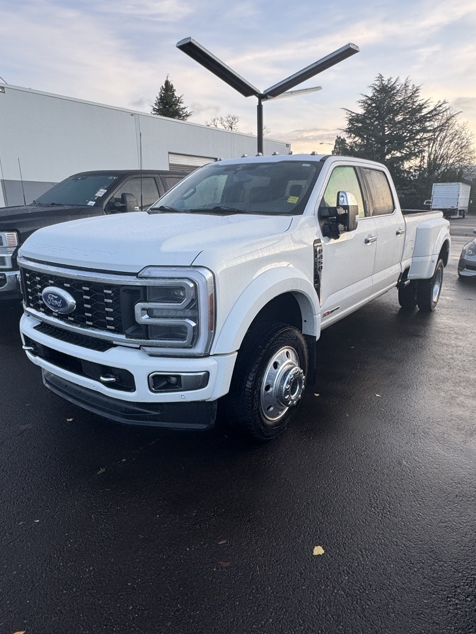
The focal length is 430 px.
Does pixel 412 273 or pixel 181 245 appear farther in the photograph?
pixel 412 273

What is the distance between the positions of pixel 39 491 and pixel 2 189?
44.3 feet

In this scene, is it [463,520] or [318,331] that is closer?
[463,520]

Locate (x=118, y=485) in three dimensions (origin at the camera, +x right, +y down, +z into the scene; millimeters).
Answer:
(-745, 1046, 2671)

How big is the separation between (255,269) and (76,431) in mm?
1872

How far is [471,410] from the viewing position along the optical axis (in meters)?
3.64

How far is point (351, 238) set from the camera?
13.1 feet

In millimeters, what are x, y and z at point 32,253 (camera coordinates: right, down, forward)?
(-1421, -440, 2998)

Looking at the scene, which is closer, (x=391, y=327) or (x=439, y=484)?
(x=439, y=484)

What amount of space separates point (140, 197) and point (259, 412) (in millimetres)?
5044

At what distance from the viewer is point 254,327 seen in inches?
117

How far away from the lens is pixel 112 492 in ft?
8.56

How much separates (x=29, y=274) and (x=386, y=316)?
16.6 feet

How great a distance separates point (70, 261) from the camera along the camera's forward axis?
266 centimetres

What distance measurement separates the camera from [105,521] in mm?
2373

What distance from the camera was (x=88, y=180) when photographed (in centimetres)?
696

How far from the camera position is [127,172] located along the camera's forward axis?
22.2 ft

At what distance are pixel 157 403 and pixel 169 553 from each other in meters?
0.78

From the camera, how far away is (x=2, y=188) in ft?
44.4

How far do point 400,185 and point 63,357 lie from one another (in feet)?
153

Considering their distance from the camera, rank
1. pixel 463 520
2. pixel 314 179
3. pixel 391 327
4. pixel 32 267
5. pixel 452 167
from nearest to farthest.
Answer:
pixel 463 520
pixel 32 267
pixel 314 179
pixel 391 327
pixel 452 167

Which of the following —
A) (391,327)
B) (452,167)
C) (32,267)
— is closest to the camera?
(32,267)

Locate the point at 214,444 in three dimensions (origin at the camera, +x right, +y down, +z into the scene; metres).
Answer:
(-0.17, 0.93, 3.13)
